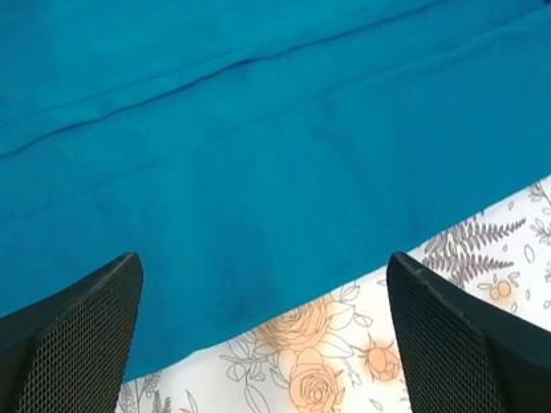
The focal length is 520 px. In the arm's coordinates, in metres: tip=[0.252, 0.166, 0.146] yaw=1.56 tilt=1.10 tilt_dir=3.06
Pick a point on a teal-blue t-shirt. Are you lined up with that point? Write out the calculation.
Teal-blue t-shirt: pixel (268, 93)
Going straight down, the gripper lands at: (231, 288)
Error right in the image ≈ 0.019 m
Error up in the image ≈ 0.109 m
Image right, in the arm's axes = (cos(yaw), sin(yaw)) = (cos(1.56), sin(1.56)) = (0.011, 1.000)
Image up, in the arm's axes = (-sin(yaw), cos(yaw)) = (-1.000, 0.011)
Move = error right × image right + error up × image up = 0.019 × (0.011, 1.000) + 0.109 × (-1.000, 0.011) = (-0.109, 0.020) m
Goal = tip + move = (0.252, 0.166) + (-0.109, 0.020) = (0.143, 0.186) m
Distance to move = √((-0.109)² + 0.020²) = 0.111 m
Lined up (within 0.02 m)? 0.111 ≥ 0.02, so no
